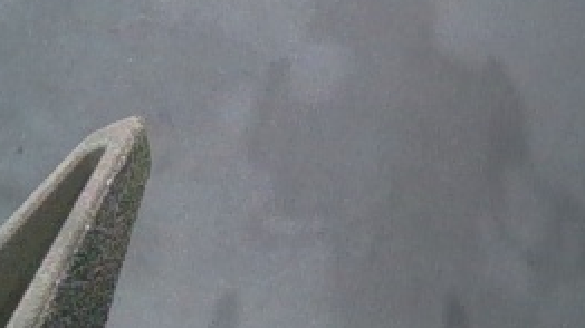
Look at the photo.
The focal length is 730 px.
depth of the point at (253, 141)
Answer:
~34.3 centimetres.
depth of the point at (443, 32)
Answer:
~35.4 centimetres.
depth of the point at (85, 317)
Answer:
~9.9 centimetres.
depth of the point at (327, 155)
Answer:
~34.1 centimetres.
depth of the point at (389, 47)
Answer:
~35.2 centimetres.
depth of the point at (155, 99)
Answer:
~34.7 centimetres.
